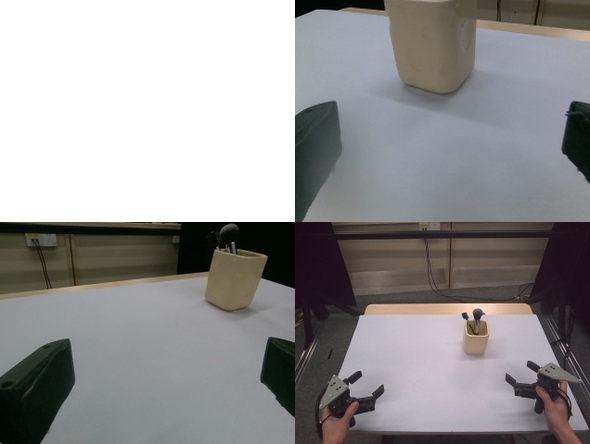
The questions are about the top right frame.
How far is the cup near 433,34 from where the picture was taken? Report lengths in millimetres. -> Around 224 millimetres.
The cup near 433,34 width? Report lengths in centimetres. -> Around 9.4 centimetres.
